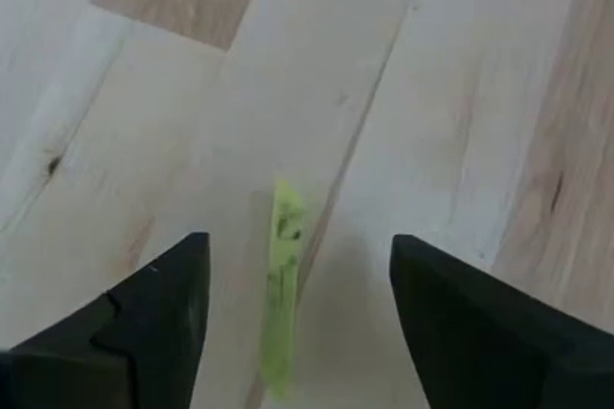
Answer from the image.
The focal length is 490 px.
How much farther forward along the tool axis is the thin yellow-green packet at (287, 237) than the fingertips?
Roughly 0.021m.
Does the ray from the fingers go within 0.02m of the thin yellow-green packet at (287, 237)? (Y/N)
Y.
